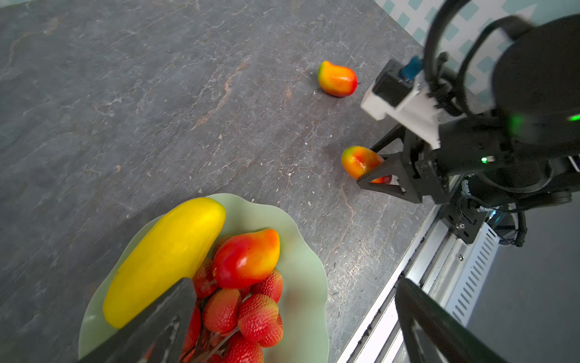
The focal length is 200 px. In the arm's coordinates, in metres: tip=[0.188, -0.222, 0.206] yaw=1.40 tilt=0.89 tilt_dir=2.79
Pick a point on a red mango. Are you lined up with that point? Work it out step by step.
Red mango: at (248, 255)
Going straight down, the gripper lands at: (264, 279)
Gap right in the image ≈ -0.018 m
Gap up in the image ≈ 0.022 m
Image right, in the arm's axes = (cos(yaw), sin(yaw)) = (cos(1.40), sin(1.40)) = (0.170, 0.985)
Image up, in the arm's axes = (-sin(yaw), cos(yaw)) = (-0.985, 0.170)
Move = gap right · image right + gap up · image up = -0.018 · (0.170, 0.985) + 0.022 · (-0.985, 0.170) = (-0.025, -0.014) m
New position = tip + move = (0.188, -0.222) + (-0.025, -0.014) = (0.163, -0.236) m
Length of the move = √((-0.025)² + (-0.014)²) = 0.029 m
Lined up (within 0.02 m)? 0.029 ≥ 0.02, so no
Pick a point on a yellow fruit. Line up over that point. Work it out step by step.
Yellow fruit: at (166, 259)
Going straight down, the gripper lands at: (264, 279)
Gap right in the image ≈ -0.086 m
Gap up in the image ≈ 0.018 m
Image right, in the arm's axes = (cos(yaw), sin(yaw)) = (cos(1.40), sin(1.40)) = (0.170, 0.985)
Image up, in the arm's axes = (-sin(yaw), cos(yaw)) = (-0.985, 0.170)
Move = gap right · image right + gap up · image up = -0.086 · (0.170, 0.985) + 0.018 · (-0.985, 0.170) = (-0.032, -0.082) m
New position = tip + move = (0.188, -0.222) + (-0.032, -0.082) = (0.156, -0.304) m
Length of the move = √((-0.032)² + (-0.082)²) = 0.088 m
Lined up before moving (within 0.02 m)? 0.088 ≥ 0.02, so no
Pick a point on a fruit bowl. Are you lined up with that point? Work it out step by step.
Fruit bowl: at (303, 347)
Going straight down, the gripper lands at: (264, 279)
Gap right in the image ≈ 0.045 m
Gap up in the image ≈ -0.062 m
Image right, in the arm's axes = (cos(yaw), sin(yaw)) = (cos(1.40), sin(1.40)) = (0.170, 0.985)
Image up, in the arm's axes = (-sin(yaw), cos(yaw)) = (-0.985, 0.170)
Move = gap right · image right + gap up · image up = 0.045 · (0.170, 0.985) + (-0.062) · (-0.985, 0.170) = (0.069, 0.034) m
New position = tip + move = (0.188, -0.222) + (0.069, 0.034) = (0.257, -0.188) m
Length of the move = √(0.069² + 0.034²) = 0.077 m
Lined up (within 0.02 m)? 0.077 ≥ 0.02, so no
